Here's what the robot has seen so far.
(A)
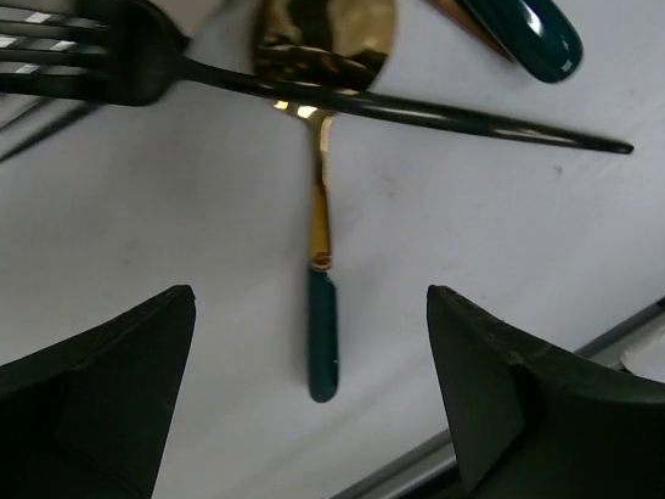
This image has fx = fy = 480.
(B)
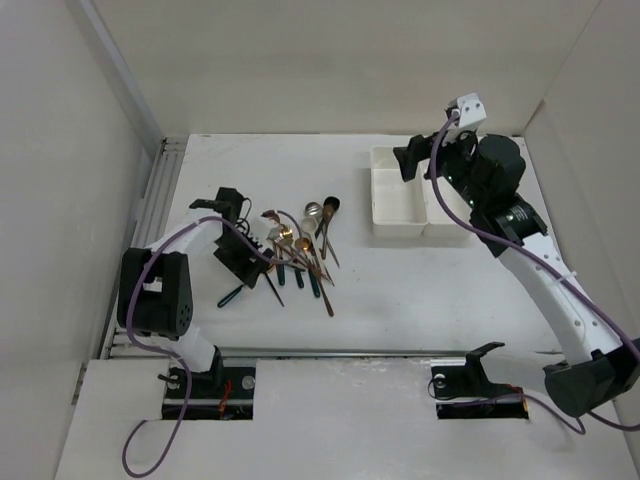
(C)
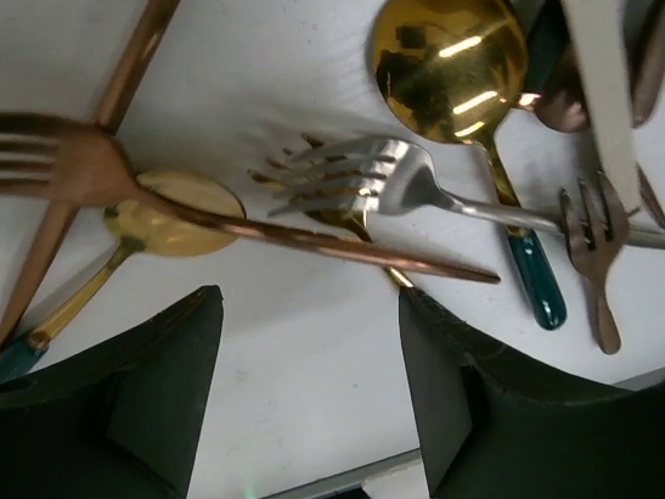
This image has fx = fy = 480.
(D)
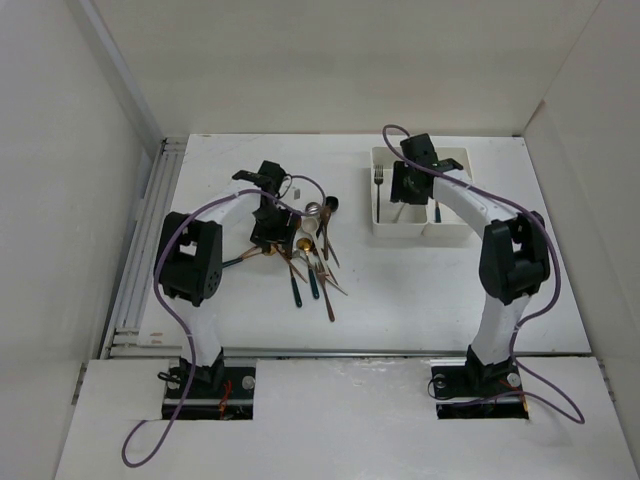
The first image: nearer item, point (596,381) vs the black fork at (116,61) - point (596,381)
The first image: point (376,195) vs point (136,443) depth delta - 2.4in
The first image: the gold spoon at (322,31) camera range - 4.9in
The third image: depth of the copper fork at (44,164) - 4.6in
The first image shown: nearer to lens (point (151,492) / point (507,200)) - point (151,492)
